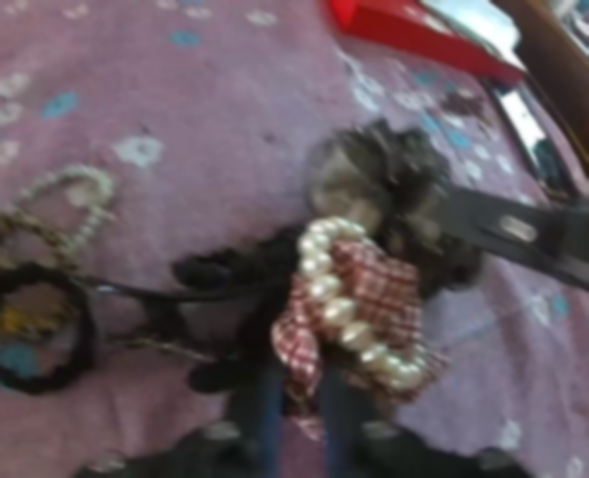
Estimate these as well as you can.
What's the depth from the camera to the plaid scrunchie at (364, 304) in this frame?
12.1 cm.

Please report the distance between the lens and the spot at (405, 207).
15.4 cm.

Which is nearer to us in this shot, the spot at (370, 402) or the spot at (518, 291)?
The spot at (370, 402).

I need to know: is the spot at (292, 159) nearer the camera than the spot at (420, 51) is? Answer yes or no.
Yes.

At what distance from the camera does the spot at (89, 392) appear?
12.5 cm.

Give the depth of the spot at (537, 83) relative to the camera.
50.9 cm.

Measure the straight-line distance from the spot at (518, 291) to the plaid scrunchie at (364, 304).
16.1 cm.

